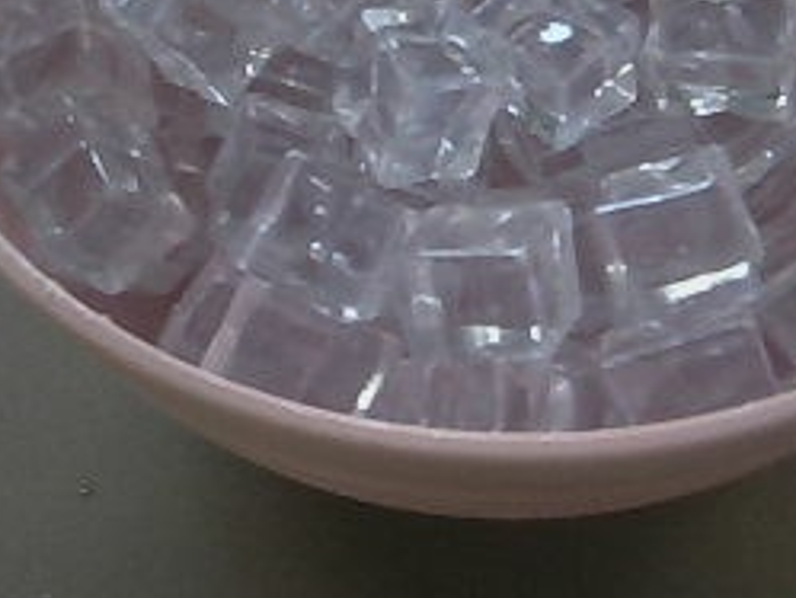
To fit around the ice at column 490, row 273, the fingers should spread 1.0 inches.
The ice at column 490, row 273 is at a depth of 8.9 inches.
